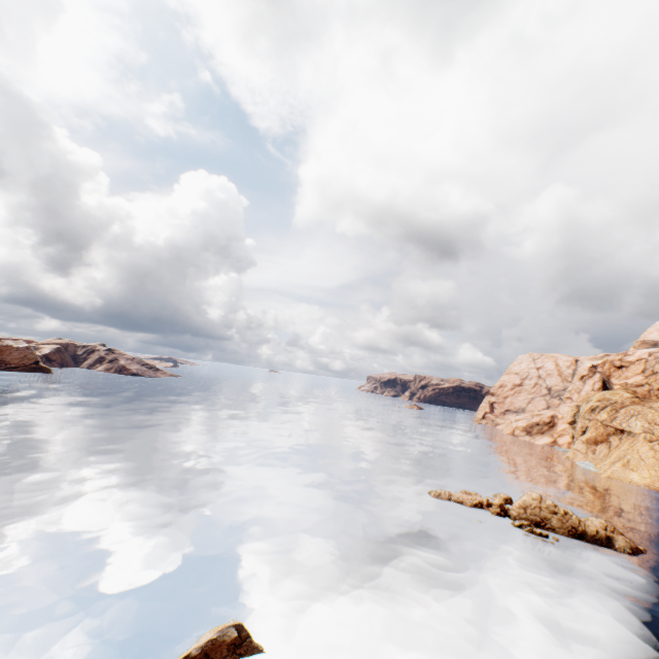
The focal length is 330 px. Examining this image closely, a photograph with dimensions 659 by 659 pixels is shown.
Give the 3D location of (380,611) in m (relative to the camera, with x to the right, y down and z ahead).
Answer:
(2.63, 14.54, 17.02)

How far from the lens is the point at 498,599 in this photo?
755 inches

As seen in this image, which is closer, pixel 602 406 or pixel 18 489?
pixel 18 489

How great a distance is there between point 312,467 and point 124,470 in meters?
19.6

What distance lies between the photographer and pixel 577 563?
24.6 meters

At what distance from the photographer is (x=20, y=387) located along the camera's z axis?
68.9m

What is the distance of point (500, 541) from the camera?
26.7m

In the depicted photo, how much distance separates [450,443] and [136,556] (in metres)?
62.1

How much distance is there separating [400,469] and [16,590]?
125ft

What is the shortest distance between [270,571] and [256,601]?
2.52 metres

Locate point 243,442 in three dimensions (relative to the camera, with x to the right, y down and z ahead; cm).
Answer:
(-1239, 1625, 4750)

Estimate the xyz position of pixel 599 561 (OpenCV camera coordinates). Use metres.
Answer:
(20.80, 17.87, 25.36)

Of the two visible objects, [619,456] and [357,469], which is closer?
[357,469]

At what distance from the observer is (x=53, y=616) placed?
1417 cm

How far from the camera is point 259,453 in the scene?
4297 centimetres

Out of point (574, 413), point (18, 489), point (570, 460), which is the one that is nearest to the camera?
point (18, 489)

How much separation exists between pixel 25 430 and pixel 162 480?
2351cm

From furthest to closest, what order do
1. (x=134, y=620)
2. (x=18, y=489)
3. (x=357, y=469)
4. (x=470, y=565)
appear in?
1. (x=357, y=469)
2. (x=18, y=489)
3. (x=470, y=565)
4. (x=134, y=620)

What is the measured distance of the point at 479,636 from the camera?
16.1 m

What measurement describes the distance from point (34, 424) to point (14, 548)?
3242 cm

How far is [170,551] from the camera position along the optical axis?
64.8 feet

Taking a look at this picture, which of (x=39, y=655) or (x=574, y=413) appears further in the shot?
(x=574, y=413)

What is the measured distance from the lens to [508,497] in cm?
3572
